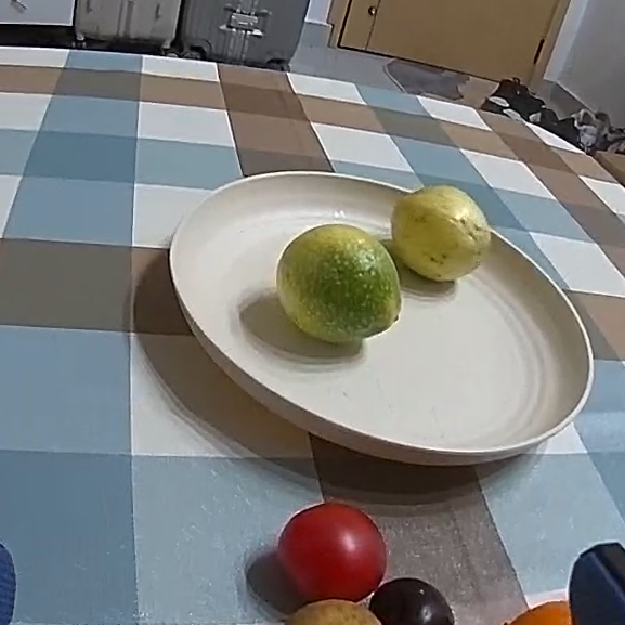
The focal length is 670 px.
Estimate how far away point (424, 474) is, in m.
0.25
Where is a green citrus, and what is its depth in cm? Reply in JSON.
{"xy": [340, 285], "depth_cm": 26.0}
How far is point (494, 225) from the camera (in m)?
0.43
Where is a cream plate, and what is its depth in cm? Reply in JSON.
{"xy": [481, 417], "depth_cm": 27.6}
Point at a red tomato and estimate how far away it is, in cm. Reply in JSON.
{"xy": [331, 551], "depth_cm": 18.3}
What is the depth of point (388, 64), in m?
2.31
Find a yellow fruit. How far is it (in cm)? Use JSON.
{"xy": [440, 232], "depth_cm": 31.9}
